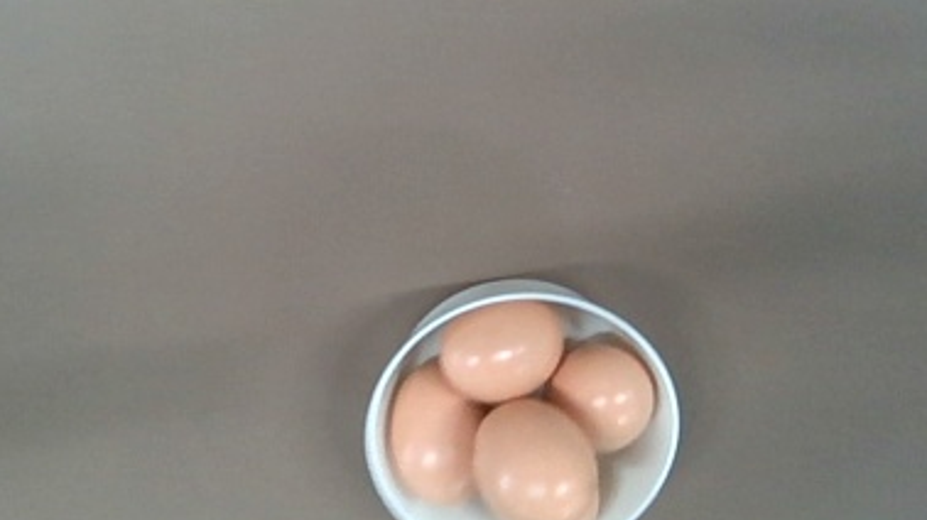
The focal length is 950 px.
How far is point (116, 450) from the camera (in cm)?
41.2
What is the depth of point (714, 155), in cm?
37.3
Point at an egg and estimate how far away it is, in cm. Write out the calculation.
Position in the image: (538, 467)
Opposite edges: (472, 470), (597, 470)
Apparent span = 597 - 472 = 125 px
True span: about 4.4 cm
Depth = focal length * true span / apparent span = 950 * 4.4 / 125 = 33.4 cm
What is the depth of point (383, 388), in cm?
35.6
